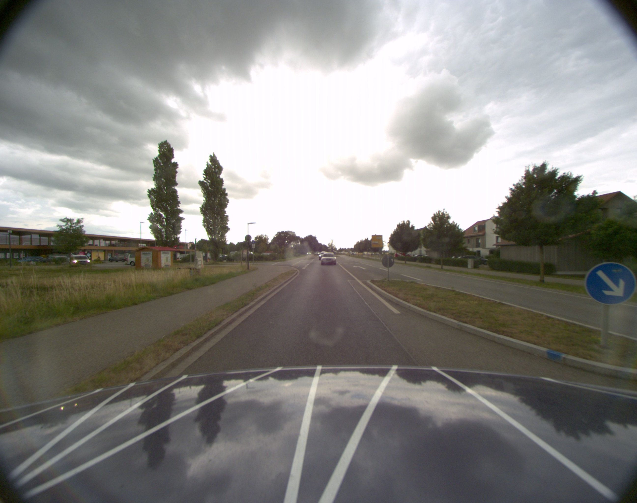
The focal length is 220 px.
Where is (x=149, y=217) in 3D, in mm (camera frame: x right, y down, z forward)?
(-23177, -4917, 30352)

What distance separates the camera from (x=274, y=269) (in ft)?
71.1

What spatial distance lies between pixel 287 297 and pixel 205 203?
84.6 ft

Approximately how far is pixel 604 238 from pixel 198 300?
2776cm

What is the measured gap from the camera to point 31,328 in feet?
16.3

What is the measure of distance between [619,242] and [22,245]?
329 ft

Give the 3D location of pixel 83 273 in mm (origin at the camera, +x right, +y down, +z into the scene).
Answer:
(-23386, 1937, 22163)

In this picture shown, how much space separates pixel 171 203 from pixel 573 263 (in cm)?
4464

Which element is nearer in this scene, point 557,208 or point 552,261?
point 557,208

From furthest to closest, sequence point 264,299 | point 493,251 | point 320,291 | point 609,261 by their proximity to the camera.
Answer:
point 493,251 → point 609,261 → point 320,291 → point 264,299

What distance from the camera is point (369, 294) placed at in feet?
28.4

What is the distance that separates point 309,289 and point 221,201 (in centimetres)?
2572

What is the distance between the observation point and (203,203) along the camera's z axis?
30.3 metres

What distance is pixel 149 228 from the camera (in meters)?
30.2

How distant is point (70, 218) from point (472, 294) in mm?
47529

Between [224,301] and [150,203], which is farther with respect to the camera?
[150,203]

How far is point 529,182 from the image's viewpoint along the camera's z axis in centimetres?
1308

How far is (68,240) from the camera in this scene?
3121cm

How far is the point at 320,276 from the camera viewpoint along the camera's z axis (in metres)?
15.2

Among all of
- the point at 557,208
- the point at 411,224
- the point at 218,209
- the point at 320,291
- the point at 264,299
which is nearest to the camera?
the point at 264,299

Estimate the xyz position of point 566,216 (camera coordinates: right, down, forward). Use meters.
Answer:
(13.68, -2.10, 12.41)

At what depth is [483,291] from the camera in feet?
30.8

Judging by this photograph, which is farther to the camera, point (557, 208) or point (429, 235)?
point (429, 235)
